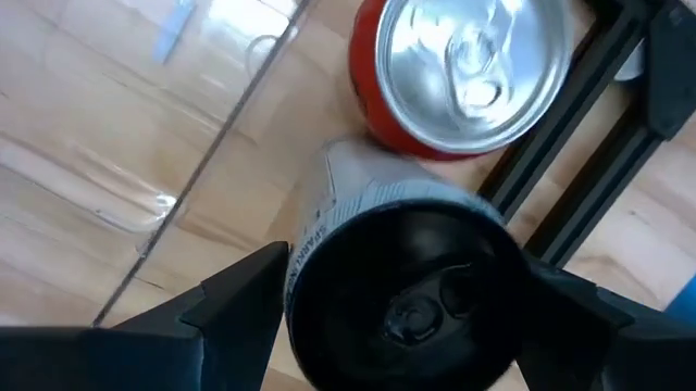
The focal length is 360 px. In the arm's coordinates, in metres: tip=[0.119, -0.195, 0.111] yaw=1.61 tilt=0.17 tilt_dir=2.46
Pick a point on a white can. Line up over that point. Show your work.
White can: pixel (380, 212)
Spot straight below the gripper: (386, 258)
Gap right in the picture ≈ -0.007 m
Gap up in the picture ≈ 0.021 m
Picture right, in the arm's axes = (cos(yaw), sin(yaw)) = (cos(1.61), sin(1.61)) = (-0.039, 0.999)
Picture up, in the arm's axes = (-sin(yaw), cos(yaw)) = (-0.999, -0.039)
Move = gap right · picture right + gap up · picture up = -0.007 · (-0.039, 0.999) + 0.021 · (-0.999, -0.039) = (-0.021, -0.008) m
Goal = tip + move = (0.119, -0.195) + (-0.021, -0.008) = (0.098, -0.203) m
Distance to move = √((-0.021)² + (-0.008)²) = 0.022 m
Lined up before moving (within 0.02 m)? 0.022 ≥ 0.02, so no
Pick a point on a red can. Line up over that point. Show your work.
Red can: pixel (462, 71)
Spot straight below the gripper: (386, 258)
Gap right in the picture ≈ 0.018 m
Gap up in the picture ≈ 0.054 m
Picture right, in the arm's axes = (cos(yaw), sin(yaw)) = (cos(1.61), sin(1.61)) = (-0.039, 0.999)
Picture up, in the arm's axes = (-sin(yaw), cos(yaw)) = (-0.999, -0.039)
Move = gap right · picture right + gap up · picture up = 0.018 · (-0.039, 0.999) + 0.054 · (-0.999, -0.039) = (-0.055, 0.016) m
Goal = tip + move = (0.119, -0.195) + (-0.055, 0.016) = (0.064, -0.179) m
Distance to move = √((-0.055)² + 0.016²) = 0.057 m
Lined up before moving (within 0.02 m)? 0.057 ≥ 0.02, so no
